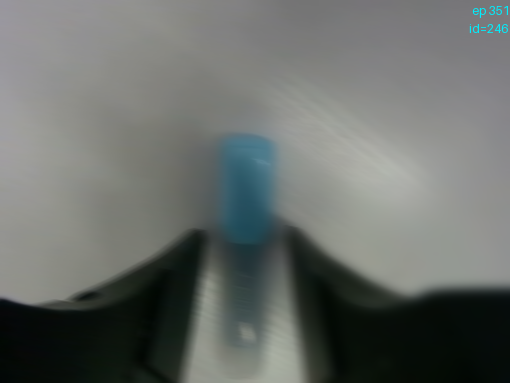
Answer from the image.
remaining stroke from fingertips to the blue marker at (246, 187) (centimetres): 0.8
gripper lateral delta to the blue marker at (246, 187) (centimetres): right by 0.1
